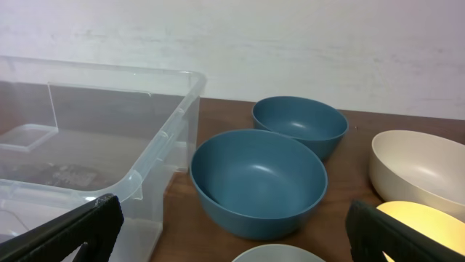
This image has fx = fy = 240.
Q: In normalised coordinates running from -1 at the left edge to +1 at the right edge, is the container located at column 157, row 164's horizontal coordinate negative or positive?
A: Negative.
Q: Imagine wiping the image blank with a sideways stroke beginning at the right border. Does the container located at column 157, row 164 vanish ahead of the centre point?
A: No.
